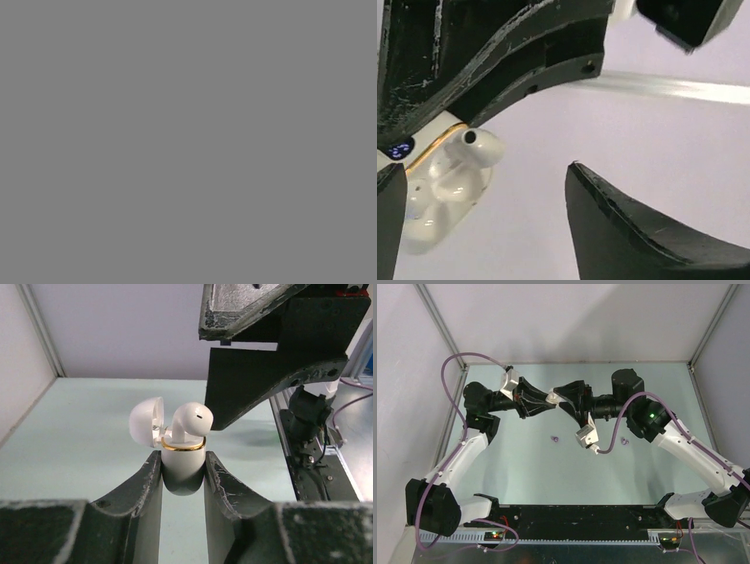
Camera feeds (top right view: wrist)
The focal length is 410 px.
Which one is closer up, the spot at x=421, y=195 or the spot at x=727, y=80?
The spot at x=421, y=195.
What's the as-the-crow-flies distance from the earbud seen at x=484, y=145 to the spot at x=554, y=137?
Approximately 65.4 centimeters.
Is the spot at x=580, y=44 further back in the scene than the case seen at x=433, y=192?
Yes.
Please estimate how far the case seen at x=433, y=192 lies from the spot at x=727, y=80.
Approximately 82.2 centimeters.
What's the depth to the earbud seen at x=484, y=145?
Approximately 16.0 centimeters.
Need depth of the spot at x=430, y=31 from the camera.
Approximately 17.0 centimeters.
